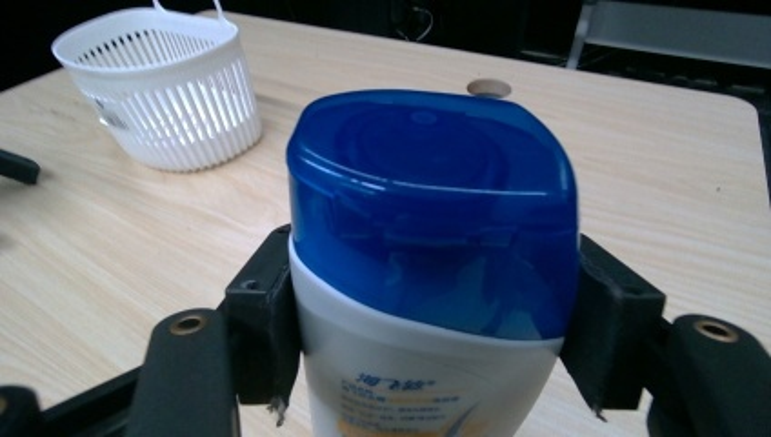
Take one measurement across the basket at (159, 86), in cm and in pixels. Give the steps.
Actual span ≈ 12.7 cm
Opposite edges: (96, 108), (246, 65)
Apparent span = sqrt((246 - 96)^2 + (108 - 65)^2) = 156 px
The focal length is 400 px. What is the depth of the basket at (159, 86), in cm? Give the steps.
Distance = focal length * actual span / apparent span = 400 * 12.7 / 156 = 32.6 cm
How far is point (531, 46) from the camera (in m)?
1.941
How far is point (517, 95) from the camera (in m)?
0.427
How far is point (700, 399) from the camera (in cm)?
5.2
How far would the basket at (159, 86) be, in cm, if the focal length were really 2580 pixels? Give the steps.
Distance = focal length * actual span / apparent span = 2580 * 12.7 / 156 = 210.0 cm
